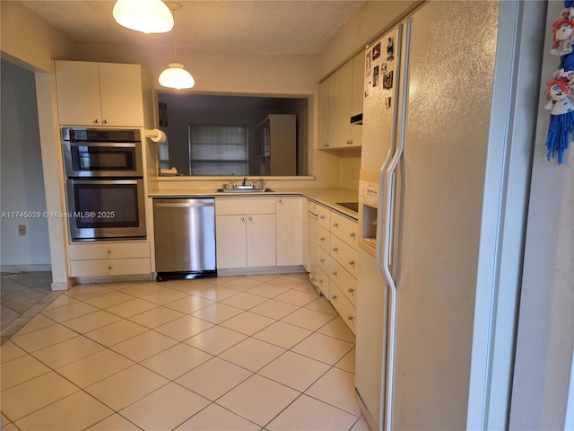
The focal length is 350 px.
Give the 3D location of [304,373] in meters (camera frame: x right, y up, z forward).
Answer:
(0.10, -0.92, 2.06)

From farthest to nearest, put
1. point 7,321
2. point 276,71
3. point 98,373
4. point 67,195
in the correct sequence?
1. point 276,71
2. point 67,195
3. point 7,321
4. point 98,373

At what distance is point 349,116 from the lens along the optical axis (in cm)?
322

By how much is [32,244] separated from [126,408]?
310 cm

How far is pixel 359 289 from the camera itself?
1.74 m

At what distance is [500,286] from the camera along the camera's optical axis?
913 mm

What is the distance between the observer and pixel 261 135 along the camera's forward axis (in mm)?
7023

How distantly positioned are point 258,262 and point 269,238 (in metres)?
0.29

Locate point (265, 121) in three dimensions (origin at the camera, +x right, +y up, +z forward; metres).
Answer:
(-0.40, 1.69, 6.40)

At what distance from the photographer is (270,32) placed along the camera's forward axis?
11.2 feet

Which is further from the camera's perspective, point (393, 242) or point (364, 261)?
point (364, 261)

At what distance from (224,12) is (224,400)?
113 inches

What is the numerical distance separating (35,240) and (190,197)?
1.98 metres

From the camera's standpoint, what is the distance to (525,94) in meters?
0.86

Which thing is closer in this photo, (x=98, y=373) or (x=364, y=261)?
(x=364, y=261)

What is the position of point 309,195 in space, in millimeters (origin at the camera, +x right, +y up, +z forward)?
(232, 205, 3596)

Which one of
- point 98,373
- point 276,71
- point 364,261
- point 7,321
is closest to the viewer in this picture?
point 364,261

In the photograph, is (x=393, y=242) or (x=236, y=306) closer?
(x=393, y=242)

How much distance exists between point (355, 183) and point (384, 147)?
2563 mm

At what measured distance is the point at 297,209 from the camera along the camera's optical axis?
3.82 metres

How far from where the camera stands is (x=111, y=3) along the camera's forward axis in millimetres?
2775

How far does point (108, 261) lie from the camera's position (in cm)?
357

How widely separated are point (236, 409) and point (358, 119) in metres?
1.98
